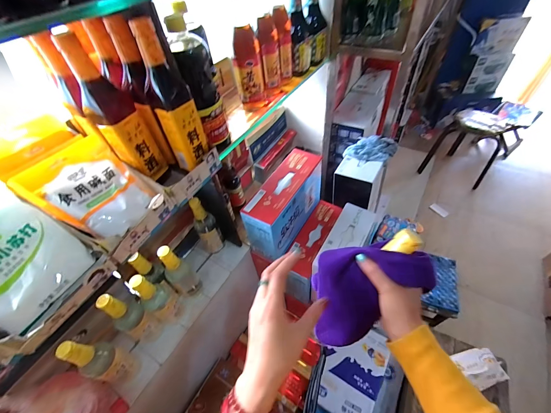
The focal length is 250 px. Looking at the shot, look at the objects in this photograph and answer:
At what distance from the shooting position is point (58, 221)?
0.364 metres

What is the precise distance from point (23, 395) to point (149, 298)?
11.67 inches

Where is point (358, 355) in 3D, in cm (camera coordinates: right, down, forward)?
(29.5, 52.9, 89.6)

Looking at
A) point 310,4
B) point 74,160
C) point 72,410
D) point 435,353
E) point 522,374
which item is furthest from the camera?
point 522,374

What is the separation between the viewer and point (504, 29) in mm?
1880

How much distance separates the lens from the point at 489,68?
6.869 feet

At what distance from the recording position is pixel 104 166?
0.425 metres

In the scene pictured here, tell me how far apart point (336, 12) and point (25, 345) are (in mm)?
999

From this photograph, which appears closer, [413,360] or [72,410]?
[413,360]

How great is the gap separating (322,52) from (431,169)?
1621 mm

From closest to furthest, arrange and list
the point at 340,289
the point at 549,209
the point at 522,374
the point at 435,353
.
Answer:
the point at 435,353
the point at 340,289
the point at 522,374
the point at 549,209

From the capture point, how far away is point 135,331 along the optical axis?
0.618 metres

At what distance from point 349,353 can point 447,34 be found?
240.7 cm

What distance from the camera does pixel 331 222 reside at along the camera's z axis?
0.917 metres

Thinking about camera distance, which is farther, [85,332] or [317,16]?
[317,16]

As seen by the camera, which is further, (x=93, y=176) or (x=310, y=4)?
(x=310, y=4)

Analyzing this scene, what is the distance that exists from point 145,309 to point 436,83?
2757 mm

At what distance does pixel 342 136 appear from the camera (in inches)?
41.60

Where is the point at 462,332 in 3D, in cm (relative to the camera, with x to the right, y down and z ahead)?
(95.5, 64.4, 128.7)

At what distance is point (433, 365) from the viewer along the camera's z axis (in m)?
0.295

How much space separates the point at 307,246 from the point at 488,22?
2346 millimetres

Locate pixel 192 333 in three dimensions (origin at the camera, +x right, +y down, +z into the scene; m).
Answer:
(-0.242, 0.370, 0.734)

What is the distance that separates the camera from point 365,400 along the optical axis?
0.831m
